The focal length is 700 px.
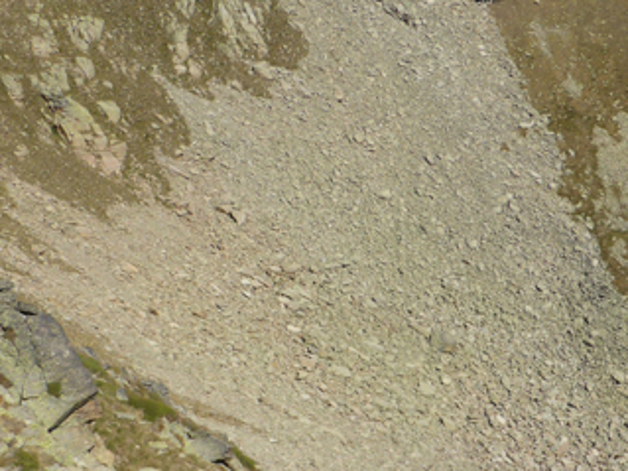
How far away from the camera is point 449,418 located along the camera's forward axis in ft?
132

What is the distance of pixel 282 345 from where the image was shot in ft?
138

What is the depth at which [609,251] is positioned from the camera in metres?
55.8

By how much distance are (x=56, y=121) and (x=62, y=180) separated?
678cm

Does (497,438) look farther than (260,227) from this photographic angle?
No

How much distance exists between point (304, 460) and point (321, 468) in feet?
3.19

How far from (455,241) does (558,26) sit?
121 ft

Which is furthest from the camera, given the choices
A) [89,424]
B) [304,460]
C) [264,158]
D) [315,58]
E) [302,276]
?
[315,58]

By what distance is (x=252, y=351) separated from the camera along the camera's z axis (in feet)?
135

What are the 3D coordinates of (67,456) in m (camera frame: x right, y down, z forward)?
(-8.91, 7.98, 24.67)

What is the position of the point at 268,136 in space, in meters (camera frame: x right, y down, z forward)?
(-3.80, -8.10, 60.05)

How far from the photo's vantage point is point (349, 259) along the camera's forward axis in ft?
166

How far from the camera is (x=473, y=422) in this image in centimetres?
4025

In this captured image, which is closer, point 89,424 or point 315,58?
point 89,424

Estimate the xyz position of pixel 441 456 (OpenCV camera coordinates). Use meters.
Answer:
(7.03, 12.12, 37.57)

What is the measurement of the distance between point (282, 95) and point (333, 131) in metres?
6.15

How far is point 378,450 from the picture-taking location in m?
36.8

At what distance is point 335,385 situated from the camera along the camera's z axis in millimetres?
40461

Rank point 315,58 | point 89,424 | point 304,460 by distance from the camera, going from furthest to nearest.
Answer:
point 315,58 > point 304,460 > point 89,424

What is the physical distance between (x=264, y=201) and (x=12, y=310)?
85.6 ft

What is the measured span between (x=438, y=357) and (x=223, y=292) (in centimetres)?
1436

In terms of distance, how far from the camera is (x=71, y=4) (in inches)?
2474
